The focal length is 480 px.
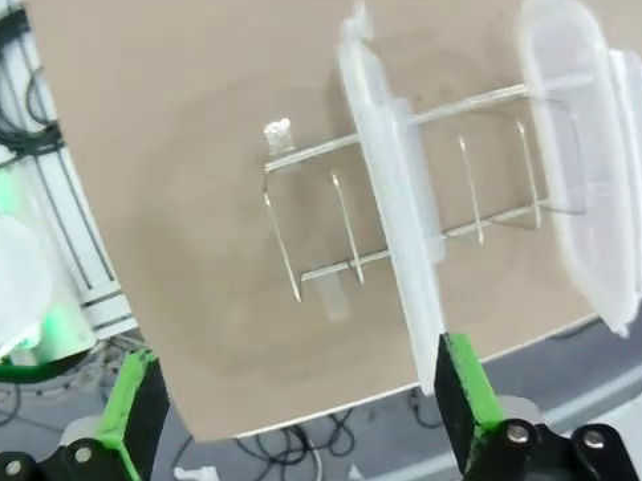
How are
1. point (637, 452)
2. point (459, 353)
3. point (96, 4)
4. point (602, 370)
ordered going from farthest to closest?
1. point (602, 370)
2. point (637, 452)
3. point (96, 4)
4. point (459, 353)

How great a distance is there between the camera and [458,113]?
345 millimetres

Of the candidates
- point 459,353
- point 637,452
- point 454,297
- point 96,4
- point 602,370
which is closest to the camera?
point 459,353

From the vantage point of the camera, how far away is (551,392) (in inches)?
57.46

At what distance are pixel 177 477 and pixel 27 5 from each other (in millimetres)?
1504

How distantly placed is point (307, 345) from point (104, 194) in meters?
0.198

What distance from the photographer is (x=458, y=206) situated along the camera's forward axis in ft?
1.185

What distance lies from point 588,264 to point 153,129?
317mm

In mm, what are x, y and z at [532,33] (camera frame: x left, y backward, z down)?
(-140, -279, -137)

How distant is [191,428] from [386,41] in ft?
1.164

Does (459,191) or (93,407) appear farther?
(93,407)

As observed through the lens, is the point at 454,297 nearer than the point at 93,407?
Yes

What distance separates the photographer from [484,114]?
34.7 centimetres

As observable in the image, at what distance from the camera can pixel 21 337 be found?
0.458m

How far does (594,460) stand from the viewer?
0.260 ft

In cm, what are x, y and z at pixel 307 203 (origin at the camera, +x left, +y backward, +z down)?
(1.0, -35.4, -2.7)

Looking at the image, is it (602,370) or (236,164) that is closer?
(236,164)

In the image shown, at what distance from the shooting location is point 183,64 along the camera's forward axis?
325 millimetres

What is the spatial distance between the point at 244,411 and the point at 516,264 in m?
0.259

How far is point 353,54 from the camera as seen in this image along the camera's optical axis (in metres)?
0.200

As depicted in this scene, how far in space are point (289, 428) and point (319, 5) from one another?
4.296 feet

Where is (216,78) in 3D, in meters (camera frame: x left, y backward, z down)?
(0.074, -0.330, -0.116)

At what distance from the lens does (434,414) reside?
143.1 cm
